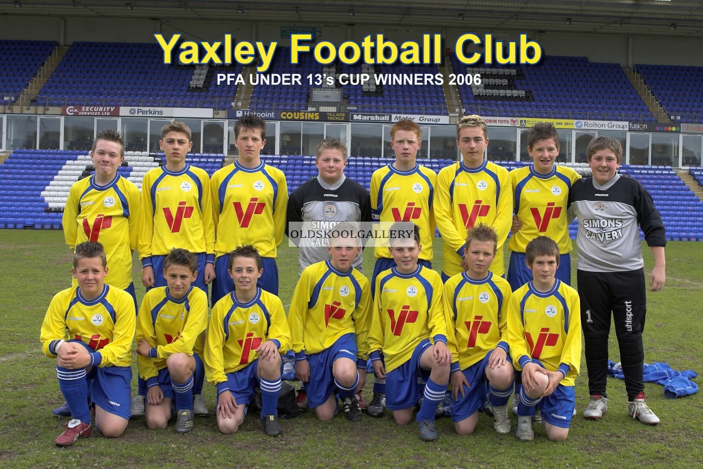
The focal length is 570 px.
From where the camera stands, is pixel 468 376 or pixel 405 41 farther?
pixel 405 41

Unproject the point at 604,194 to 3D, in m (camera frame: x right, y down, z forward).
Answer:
(1.91, -0.30, 4.31)

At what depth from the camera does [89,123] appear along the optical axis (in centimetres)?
2577

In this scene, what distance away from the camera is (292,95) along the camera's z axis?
96.0 ft

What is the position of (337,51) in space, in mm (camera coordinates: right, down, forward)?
(-770, -9960, 31188)

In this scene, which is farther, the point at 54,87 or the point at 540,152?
the point at 54,87

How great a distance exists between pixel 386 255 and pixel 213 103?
23.2 meters

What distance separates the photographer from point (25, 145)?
2598cm

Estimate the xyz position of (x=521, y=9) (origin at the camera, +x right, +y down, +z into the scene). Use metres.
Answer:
(8.23, -10.85, 27.62)

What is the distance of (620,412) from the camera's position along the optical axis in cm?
425

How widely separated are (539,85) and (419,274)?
29.4 meters

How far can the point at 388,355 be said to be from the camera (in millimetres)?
4176

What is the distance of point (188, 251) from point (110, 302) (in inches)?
25.0

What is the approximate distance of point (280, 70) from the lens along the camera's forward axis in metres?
31.1

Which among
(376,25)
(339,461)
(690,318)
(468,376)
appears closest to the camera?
(339,461)

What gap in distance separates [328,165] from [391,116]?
858 inches

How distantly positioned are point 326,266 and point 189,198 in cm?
125

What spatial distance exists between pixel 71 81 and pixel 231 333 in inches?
1154

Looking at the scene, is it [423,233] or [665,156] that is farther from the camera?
[665,156]

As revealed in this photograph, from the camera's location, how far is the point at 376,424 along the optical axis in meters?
4.04

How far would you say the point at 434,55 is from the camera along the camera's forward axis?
3108 cm

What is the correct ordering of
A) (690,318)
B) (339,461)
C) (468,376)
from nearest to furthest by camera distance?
(339,461)
(468,376)
(690,318)

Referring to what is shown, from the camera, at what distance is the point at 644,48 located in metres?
32.8
